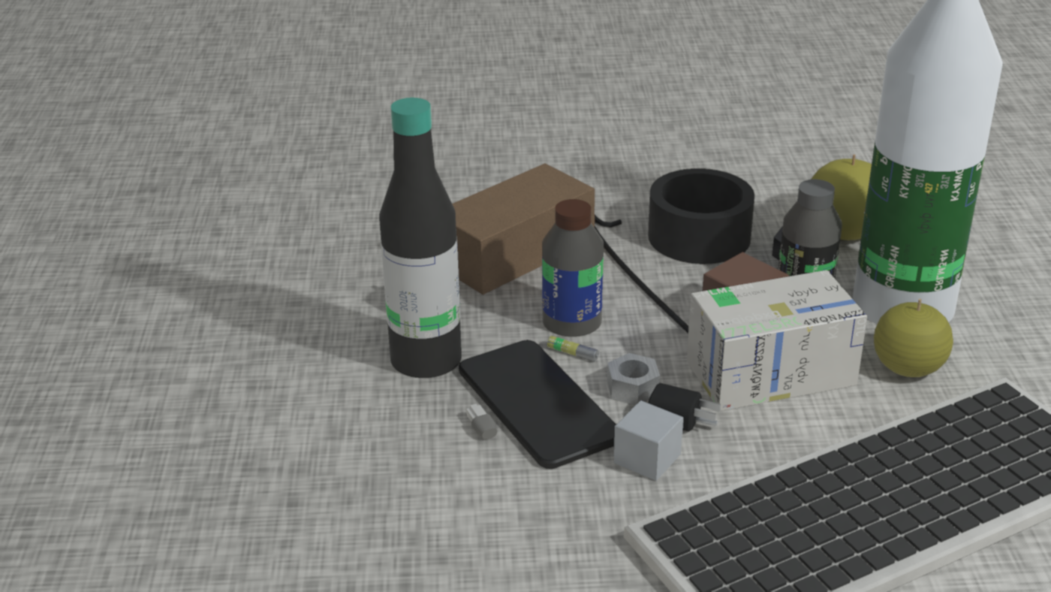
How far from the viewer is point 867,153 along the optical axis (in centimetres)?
146.3

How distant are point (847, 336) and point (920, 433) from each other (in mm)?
96

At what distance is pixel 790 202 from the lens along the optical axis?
1378mm

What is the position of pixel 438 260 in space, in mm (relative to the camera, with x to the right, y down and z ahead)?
(-68, -28, 1085)

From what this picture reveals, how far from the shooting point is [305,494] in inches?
40.33

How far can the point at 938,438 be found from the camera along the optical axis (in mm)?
1044

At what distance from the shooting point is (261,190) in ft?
4.627

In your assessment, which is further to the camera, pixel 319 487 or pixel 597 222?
pixel 597 222

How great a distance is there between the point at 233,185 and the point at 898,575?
79.3cm

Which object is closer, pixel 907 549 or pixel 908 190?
pixel 907 549

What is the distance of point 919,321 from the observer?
110.5 cm

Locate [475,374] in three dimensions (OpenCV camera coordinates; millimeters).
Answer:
(-41, 64, 1132)

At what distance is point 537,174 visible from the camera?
1.312 m

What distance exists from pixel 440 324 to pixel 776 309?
26.8 cm

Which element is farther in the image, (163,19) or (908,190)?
(163,19)

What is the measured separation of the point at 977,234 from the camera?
4.339 feet

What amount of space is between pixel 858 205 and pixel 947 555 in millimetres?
413
